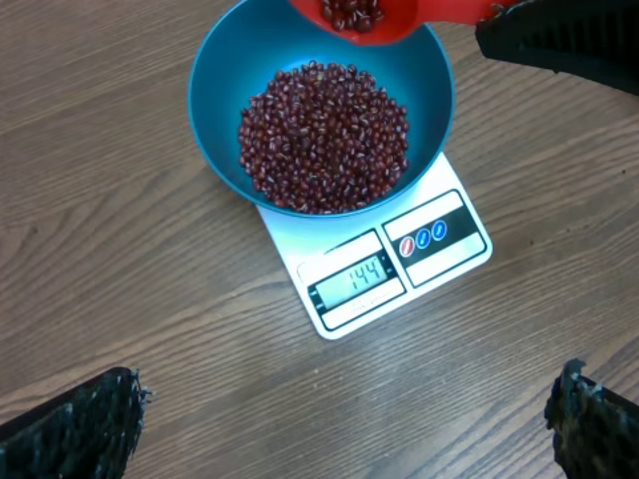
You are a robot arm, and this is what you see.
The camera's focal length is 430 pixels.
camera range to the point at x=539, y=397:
0.32 m
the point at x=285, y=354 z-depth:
0.34 m
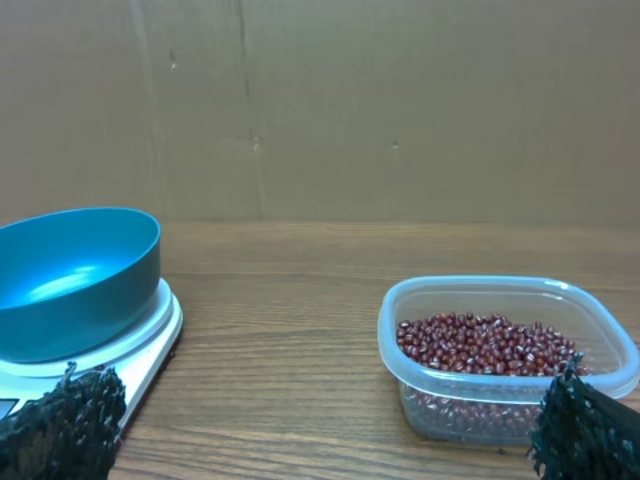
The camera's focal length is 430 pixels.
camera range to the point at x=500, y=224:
0.60 m
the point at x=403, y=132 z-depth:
0.57 m
